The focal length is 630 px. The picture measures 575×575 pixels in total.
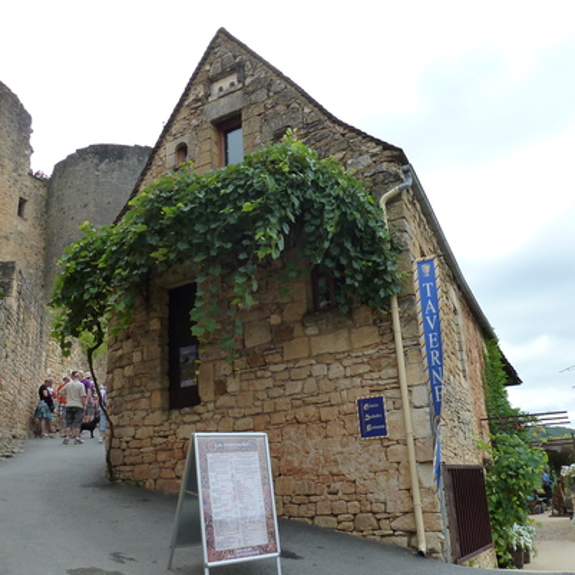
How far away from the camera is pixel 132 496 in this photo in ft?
25.3

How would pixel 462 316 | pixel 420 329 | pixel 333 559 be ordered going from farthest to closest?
1. pixel 462 316
2. pixel 420 329
3. pixel 333 559

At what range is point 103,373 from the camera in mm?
20896

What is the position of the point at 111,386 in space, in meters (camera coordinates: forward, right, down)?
(9.36, -2.63, 1.48)

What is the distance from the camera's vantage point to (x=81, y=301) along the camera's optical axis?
333 inches

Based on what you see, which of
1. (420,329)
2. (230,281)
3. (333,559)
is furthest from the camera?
(230,281)

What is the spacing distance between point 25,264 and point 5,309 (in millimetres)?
16776

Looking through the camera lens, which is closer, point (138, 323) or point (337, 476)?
point (337, 476)

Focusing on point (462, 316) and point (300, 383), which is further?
point (462, 316)

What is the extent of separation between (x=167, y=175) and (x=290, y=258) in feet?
5.84

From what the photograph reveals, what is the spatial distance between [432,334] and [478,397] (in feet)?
17.0

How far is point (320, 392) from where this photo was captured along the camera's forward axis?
7.26m

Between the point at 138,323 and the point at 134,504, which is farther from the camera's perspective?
the point at 138,323

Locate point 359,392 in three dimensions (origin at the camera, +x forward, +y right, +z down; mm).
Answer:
(7001, 792, 1158)

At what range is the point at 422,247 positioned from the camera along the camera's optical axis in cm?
838

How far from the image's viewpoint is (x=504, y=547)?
28.1ft

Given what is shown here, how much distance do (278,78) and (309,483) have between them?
545cm

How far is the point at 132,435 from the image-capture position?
8765mm

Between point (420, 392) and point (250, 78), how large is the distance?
5204 millimetres

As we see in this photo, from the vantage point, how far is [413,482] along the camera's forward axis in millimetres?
6402

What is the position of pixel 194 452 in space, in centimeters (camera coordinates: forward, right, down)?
(495, -74, 130)

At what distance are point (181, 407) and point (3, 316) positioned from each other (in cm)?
578

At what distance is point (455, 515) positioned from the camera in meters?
6.75
